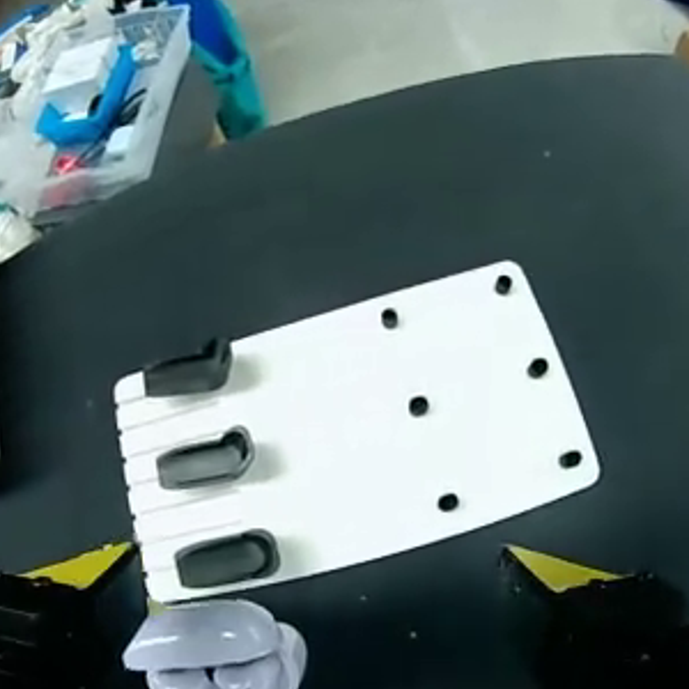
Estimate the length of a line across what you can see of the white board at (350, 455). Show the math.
Real size: about 15.9 cm
Edge pixels: (308, 321), (383, 557)
Apparent size = sqrt((383 - 308)^2 + (557 - 321)^2) = 248 px
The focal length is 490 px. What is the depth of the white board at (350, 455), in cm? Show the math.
Depth = focal length * real size / apparent size = 490 * 15.9 / 248 = 31.4 cm
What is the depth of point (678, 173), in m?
0.32
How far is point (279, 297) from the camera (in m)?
0.34
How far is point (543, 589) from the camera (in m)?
0.08
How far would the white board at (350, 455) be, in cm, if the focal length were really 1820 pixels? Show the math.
Depth = focal length * real size / apparent size = 1820 * 15.9 / 248 = 116.7 cm
